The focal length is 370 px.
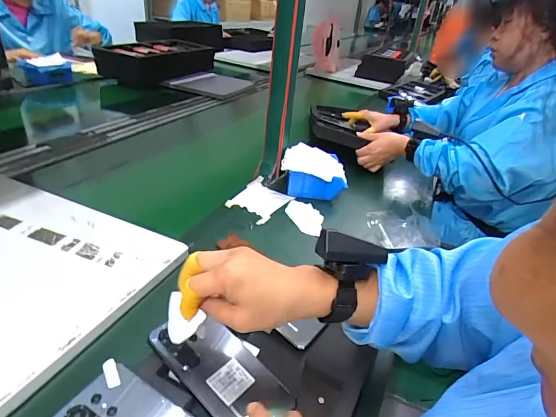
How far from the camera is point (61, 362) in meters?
0.41

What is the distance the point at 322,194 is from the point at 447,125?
621mm

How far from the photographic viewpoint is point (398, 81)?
2.47 meters

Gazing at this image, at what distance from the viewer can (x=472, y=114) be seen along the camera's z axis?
1050 mm

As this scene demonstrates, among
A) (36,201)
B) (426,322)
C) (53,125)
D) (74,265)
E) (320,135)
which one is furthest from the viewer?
(53,125)

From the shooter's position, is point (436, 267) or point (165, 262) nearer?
point (436, 267)

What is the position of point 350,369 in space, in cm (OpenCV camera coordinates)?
(8.8, 19.5, 44.4)

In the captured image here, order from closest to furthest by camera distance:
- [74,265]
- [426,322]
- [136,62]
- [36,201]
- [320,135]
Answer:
[426,322], [74,265], [36,201], [320,135], [136,62]

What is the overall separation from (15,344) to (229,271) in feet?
0.91

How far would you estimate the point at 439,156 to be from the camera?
33.56 inches

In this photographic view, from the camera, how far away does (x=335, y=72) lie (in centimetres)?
209.8

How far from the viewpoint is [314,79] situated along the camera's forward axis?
6.783ft

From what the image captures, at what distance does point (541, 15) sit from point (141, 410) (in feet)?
3.72

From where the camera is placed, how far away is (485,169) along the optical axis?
806mm

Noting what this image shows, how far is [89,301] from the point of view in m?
0.49

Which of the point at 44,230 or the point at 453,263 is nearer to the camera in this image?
the point at 453,263

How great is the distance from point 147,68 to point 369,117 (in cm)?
90.4

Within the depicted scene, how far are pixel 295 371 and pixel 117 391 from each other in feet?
0.62

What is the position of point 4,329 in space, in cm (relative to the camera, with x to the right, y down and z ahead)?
(-31.3, 13.9, 44.8)

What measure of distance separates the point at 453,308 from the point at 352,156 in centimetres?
65.3

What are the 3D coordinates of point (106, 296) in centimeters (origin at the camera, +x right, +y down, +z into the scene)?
(-22.2, 11.5, 50.0)

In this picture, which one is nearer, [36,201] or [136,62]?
[36,201]

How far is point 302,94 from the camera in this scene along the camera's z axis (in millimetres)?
1886
